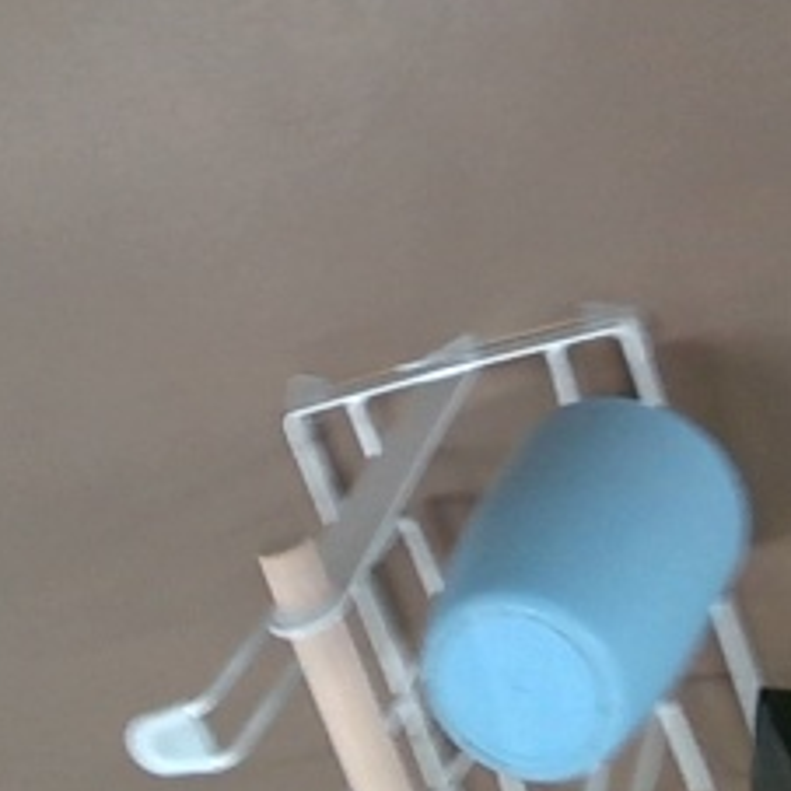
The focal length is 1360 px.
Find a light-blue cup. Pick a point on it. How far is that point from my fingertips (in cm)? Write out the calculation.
Where the fingertips would meet: pixel (352, 769), depth ≈ 16.4 cm
Light-blue cup: pixel (586, 593), depth ≈ 33.5 cm
Forward = object depth − fingertip depth = 33.5 − 16.4 = 17.1 cm
Right of the fingertips ≈ 4.7 cm
Down from the fingertips ≈ 2.1 cm
Straight-line distance = √(forward² + right² + down²) = √(17.1² + 4.7² + 2.1²) = 17.9 cm
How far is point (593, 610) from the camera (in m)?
0.331
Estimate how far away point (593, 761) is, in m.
0.333
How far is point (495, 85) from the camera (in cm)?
45.6
